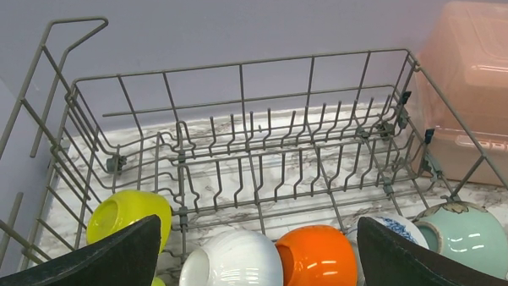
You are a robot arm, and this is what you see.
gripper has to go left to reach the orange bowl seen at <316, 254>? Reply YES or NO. NO
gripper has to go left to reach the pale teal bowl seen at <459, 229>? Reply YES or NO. NO
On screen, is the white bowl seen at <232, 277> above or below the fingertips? In the image, the white bowl seen at <232, 277> is below the fingertips.
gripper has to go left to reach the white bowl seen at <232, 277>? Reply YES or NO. YES
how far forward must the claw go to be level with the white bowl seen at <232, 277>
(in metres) About 0.047 metres.
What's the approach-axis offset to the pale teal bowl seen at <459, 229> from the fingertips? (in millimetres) Around 104 millimetres to go.
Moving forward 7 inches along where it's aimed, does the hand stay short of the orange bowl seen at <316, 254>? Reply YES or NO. NO
